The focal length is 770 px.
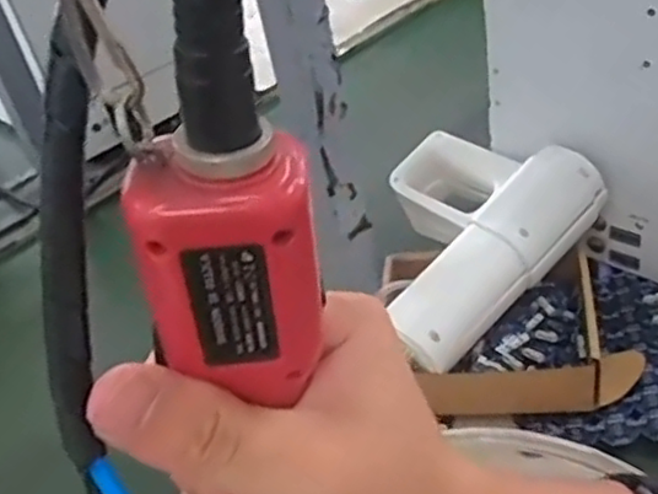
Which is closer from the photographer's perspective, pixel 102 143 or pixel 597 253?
pixel 597 253

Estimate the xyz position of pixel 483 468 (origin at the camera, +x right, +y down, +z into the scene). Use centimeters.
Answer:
(5.0, 7.2, 24.7)

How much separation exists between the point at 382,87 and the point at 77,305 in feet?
3.377

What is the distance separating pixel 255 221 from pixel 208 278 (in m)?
0.019

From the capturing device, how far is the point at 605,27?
538mm

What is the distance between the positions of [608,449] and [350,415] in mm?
380

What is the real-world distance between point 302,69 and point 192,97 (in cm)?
33.5

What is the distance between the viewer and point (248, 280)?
184mm

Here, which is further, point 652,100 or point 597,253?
point 597,253

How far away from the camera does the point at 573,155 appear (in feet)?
1.922

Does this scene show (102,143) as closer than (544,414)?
No

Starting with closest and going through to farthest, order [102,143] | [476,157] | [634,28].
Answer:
[634,28]
[476,157]
[102,143]

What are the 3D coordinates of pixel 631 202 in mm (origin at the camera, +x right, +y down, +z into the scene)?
(248, -37, 605)

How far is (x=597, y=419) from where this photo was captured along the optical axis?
54.8 cm

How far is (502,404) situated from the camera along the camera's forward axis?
0.554m

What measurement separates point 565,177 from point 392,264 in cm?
16.8

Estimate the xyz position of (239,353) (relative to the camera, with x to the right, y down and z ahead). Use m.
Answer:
(-0.021, 0.026, 0.197)

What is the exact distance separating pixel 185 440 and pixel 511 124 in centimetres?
51.0

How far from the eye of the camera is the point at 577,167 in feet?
1.919

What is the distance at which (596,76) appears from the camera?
568mm

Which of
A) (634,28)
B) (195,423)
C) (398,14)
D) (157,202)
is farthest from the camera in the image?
(398,14)

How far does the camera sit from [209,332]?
0.193m

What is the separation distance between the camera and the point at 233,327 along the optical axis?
0.193m
